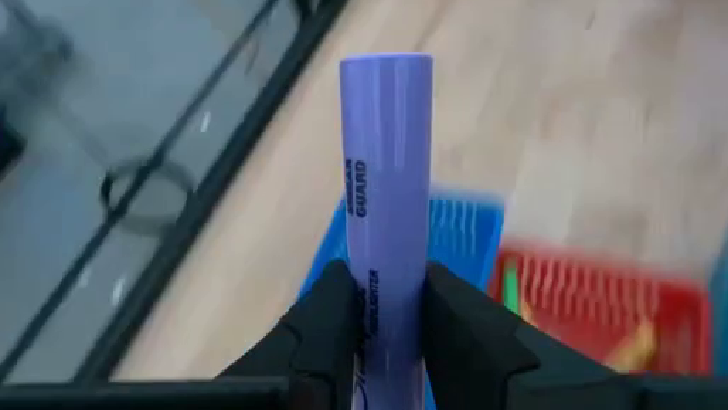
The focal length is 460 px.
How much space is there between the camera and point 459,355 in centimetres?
7.5

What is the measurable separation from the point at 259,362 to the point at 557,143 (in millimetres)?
356

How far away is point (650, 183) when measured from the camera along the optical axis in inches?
13.18

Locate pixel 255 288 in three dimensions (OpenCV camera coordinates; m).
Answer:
(-0.088, 0.068, 0.368)

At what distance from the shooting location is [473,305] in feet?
0.269

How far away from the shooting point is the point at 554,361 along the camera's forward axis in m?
0.063

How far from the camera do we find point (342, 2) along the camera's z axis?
0.527 meters

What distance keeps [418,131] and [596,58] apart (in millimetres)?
387

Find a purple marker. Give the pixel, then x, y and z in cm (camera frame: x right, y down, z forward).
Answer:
(387,180), at (0.4, -0.4, 8.2)

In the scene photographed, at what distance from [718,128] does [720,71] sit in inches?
2.21

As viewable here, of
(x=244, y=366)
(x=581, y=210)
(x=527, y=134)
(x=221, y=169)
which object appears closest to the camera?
(x=244, y=366)

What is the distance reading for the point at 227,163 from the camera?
428 mm

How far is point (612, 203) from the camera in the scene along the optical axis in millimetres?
334

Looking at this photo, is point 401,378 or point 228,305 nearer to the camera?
point 401,378

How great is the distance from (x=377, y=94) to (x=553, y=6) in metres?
0.441

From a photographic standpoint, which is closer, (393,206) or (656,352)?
(393,206)

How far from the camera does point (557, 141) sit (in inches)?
14.60

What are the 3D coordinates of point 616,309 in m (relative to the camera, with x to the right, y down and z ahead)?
(0.155, 0.065, 0.291)
